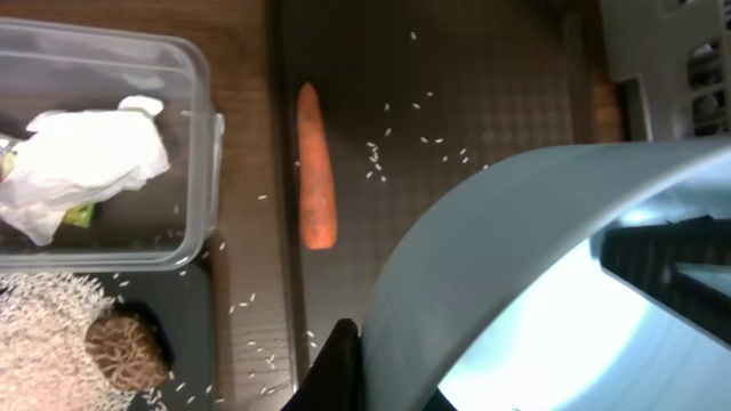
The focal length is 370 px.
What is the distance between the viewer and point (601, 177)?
0.064 meters

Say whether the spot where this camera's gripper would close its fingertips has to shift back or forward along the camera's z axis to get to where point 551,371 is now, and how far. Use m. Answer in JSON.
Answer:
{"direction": "forward", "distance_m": 0.020}

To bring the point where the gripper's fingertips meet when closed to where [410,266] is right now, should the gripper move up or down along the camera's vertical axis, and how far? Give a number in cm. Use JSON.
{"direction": "up", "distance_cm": 2.0}

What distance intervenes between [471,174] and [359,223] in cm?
11.2

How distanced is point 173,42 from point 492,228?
215 mm

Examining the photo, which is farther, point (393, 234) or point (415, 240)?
point (393, 234)

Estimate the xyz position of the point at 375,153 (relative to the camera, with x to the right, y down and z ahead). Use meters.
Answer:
(0.006, -0.045, 0.322)

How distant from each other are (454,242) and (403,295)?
15mm

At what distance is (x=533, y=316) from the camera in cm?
10.9

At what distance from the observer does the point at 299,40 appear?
0.314 m

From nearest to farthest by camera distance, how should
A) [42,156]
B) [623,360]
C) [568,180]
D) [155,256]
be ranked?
[568,180] → [623,360] → [155,256] → [42,156]

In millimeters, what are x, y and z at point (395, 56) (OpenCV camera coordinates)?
(25, -133, 329)

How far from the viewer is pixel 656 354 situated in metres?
0.116

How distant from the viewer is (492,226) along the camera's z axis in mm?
69

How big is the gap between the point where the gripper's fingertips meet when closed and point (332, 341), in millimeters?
19

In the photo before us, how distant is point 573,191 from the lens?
0.064 meters

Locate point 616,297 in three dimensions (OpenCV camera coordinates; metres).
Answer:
(0.077, 0.028, 0.114)

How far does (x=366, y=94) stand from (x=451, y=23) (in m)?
0.108

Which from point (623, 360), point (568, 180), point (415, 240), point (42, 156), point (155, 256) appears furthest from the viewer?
point (42, 156)

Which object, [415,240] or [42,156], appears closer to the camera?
[415,240]

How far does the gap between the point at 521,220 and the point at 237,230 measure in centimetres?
27.1

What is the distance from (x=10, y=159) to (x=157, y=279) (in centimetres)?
12.7

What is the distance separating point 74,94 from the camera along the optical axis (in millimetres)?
275

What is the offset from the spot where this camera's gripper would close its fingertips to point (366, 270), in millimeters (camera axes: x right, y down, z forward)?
(-1, 21, 221)

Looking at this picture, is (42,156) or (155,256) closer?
(155,256)

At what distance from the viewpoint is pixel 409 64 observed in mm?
331

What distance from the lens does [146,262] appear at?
20.3 centimetres
